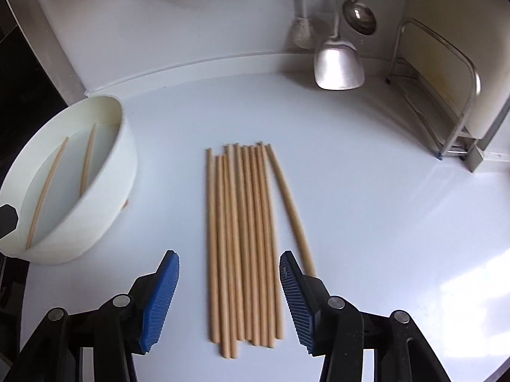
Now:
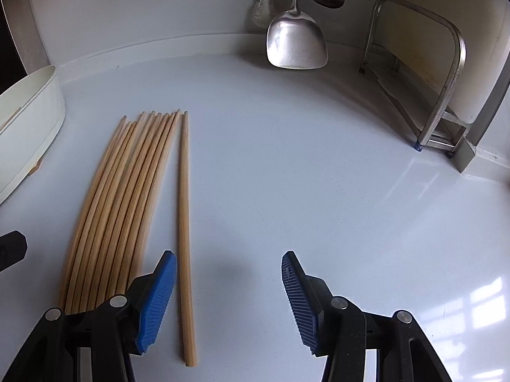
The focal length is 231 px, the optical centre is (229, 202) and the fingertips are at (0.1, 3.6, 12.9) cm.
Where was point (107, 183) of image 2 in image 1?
[225, 212]
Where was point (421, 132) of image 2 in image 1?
[442, 146]
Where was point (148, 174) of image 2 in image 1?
[261, 201]
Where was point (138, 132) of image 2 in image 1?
[233, 164]
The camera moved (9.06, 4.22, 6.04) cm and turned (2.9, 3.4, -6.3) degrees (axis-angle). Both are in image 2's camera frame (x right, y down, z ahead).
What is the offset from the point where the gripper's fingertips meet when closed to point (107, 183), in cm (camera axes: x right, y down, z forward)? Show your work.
In image 1: (225, 212)
Lens distortion: too large to triangulate
Depth by eye ≈ 19.1 cm
Right of the camera ≈ -11.2 cm
Down from the camera ≈ -1.8 cm
From the fingertips = (right, down, depth) − fingertips = (-11.2, -1.8, 19.1) − (0.1, 3.6, 12.9) = (-11.3, -5.4, 6.2) cm
If I closed now, would that point be between the fingertips? no
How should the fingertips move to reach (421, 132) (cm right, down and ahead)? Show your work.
In image 1: (442, 146)
Lens distortion: too large to triangulate
Depth by eye ≈ 19.5 cm
Right of the camera ≈ 23.0 cm
Down from the camera ≈ -8.4 cm
From the fingertips = (right, down, depth) − fingertips = (23.0, -8.4, 19.5) − (0.1, 3.6, 12.9) = (22.9, -12.0, 6.6) cm
If I closed now, would that point be between the fingertips? no
